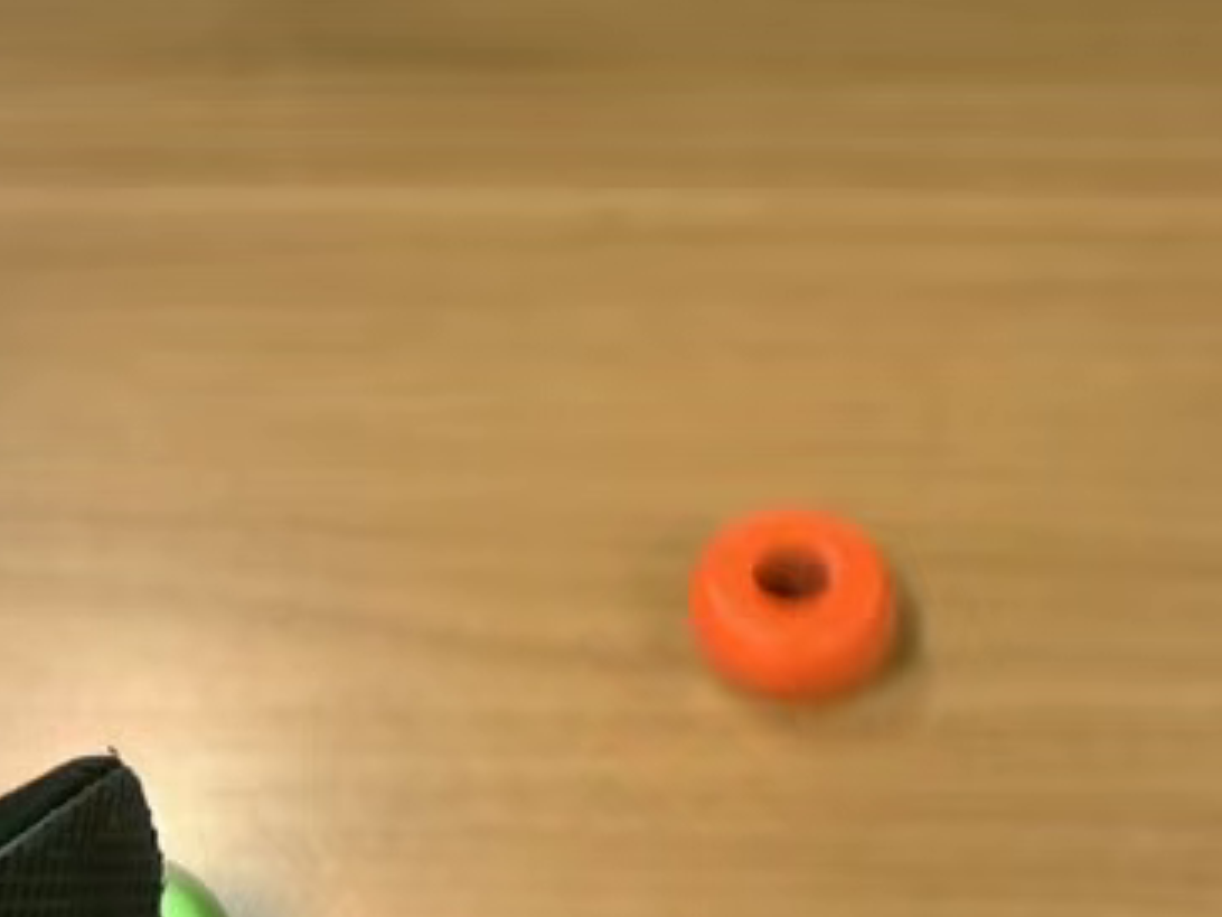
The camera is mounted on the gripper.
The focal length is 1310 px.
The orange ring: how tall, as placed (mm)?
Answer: 21 mm
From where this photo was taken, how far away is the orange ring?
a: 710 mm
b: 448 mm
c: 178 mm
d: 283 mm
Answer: d: 283 mm
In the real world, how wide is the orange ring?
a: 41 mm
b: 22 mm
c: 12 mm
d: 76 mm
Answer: a: 41 mm
